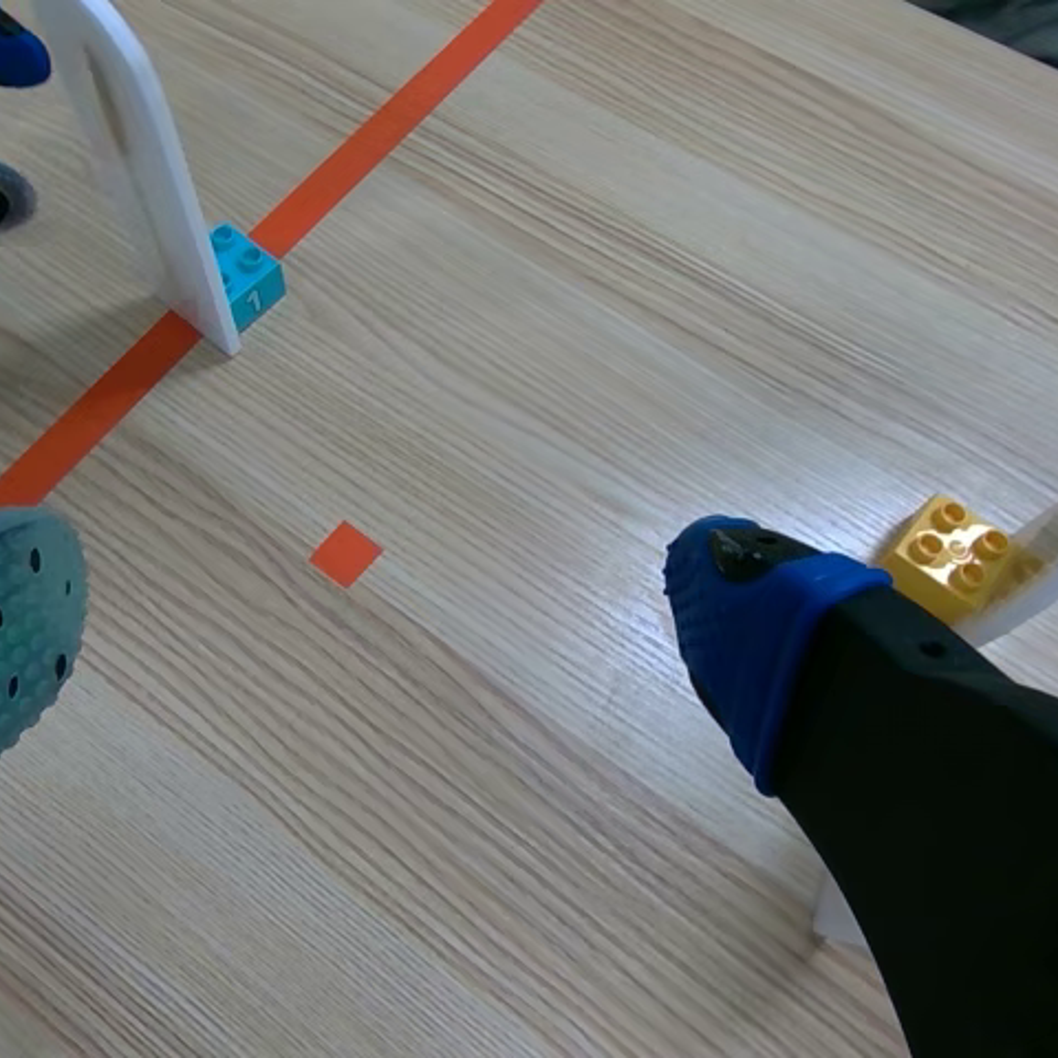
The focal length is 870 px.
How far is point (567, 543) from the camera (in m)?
0.320
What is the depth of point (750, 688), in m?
0.102
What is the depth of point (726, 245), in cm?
37.1
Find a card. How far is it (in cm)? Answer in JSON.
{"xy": [135, 157], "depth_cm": 26.6}
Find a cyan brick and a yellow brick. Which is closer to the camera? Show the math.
Cyan brick: pixel (247, 278), depth ≈ 34.0 cm
Yellow brick: pixel (957, 552), depth ≈ 29.9 cm
Comparison: 29.9 < 34.0
Closer: yellow brick
